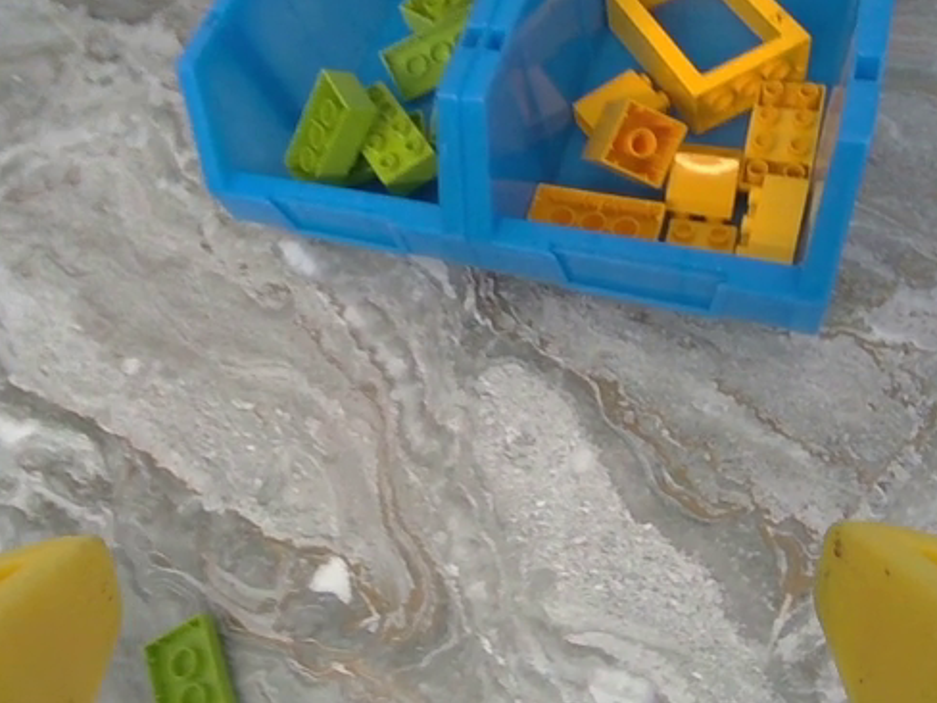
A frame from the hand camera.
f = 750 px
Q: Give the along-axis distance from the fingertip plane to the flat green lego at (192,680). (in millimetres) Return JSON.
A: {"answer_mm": 154}
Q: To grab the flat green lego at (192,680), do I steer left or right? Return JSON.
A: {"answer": "left"}
